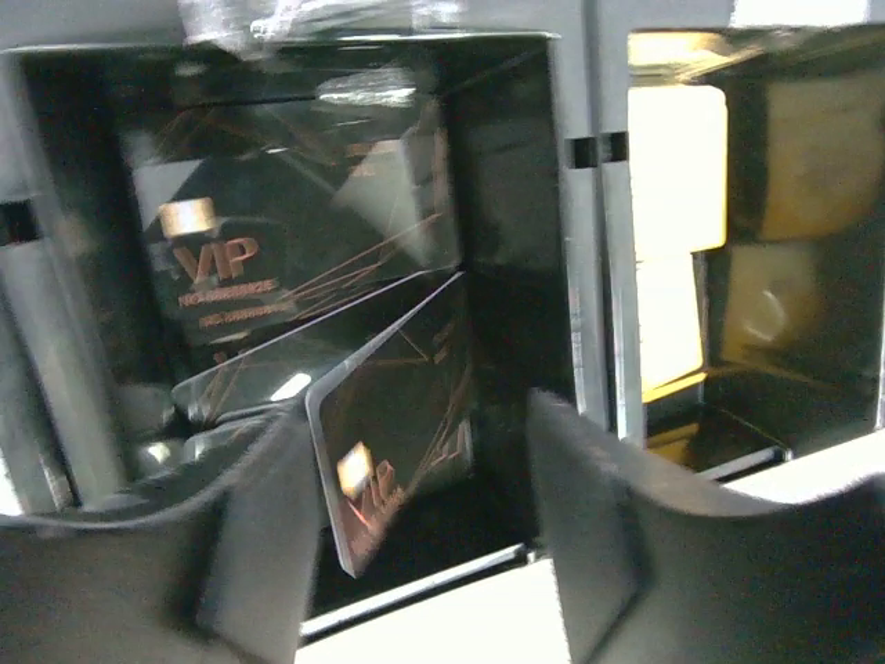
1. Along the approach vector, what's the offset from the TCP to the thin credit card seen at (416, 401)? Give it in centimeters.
1.6 centimeters
